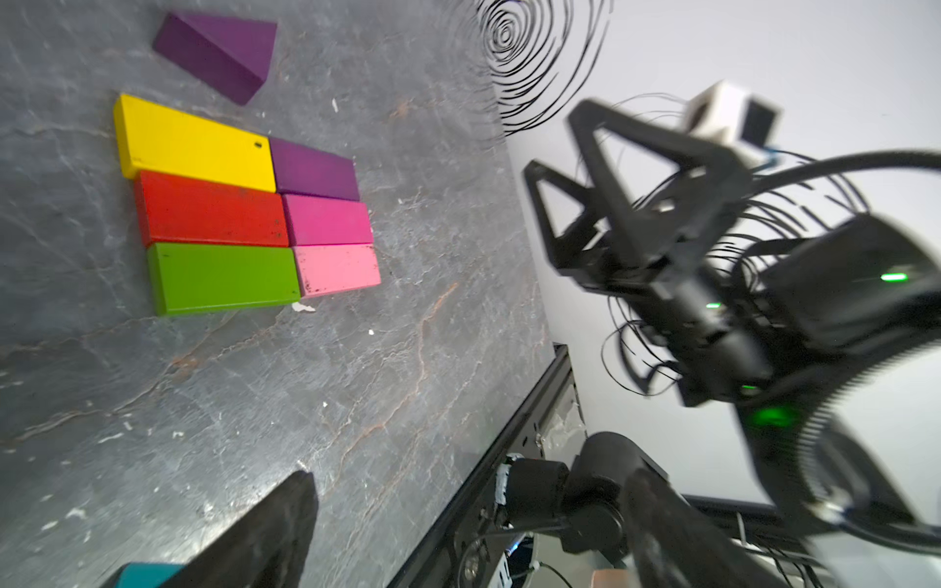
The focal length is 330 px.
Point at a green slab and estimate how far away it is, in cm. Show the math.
Location: (204, 278)
Edges: (221, 245), (226, 309)
Size in the image = √((226 − 221)² + (309 − 245)²) = 64 px
Real size ≈ 3.0 cm
Distance = focal length × real size / size in the image = 330 × 3.0 / 64 = 15.5 cm
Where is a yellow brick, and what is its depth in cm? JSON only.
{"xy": [168, 141], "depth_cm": 15.1}
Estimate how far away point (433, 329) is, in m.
0.308
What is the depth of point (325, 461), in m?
0.202
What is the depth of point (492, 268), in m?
0.422
